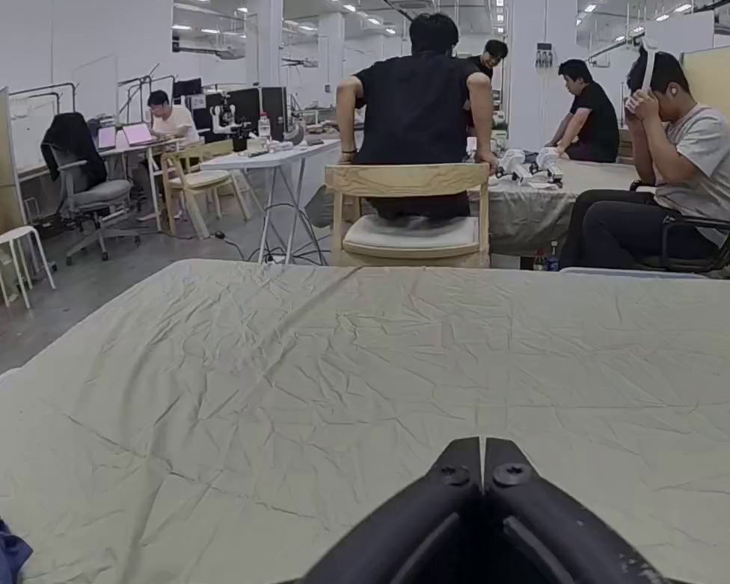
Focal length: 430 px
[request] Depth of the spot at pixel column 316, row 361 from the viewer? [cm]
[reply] About 74.5 cm
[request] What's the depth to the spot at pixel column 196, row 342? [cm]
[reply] About 83.7 cm
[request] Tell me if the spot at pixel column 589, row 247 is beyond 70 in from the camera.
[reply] No
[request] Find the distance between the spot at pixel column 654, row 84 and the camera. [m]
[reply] About 1.141 m
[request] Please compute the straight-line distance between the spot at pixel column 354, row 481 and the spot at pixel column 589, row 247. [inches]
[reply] About 50.4 in
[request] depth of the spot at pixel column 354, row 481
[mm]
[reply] About 501 mm
